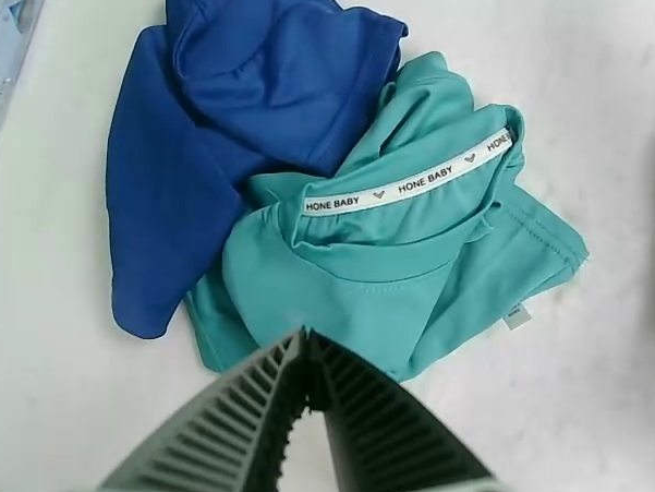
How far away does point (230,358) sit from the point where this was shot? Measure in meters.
0.304
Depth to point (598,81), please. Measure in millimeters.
281
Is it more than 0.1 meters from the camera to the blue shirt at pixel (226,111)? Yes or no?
yes
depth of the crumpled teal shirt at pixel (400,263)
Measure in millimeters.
248
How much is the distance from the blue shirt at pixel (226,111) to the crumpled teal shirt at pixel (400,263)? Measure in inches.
5.0
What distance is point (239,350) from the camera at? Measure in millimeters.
301
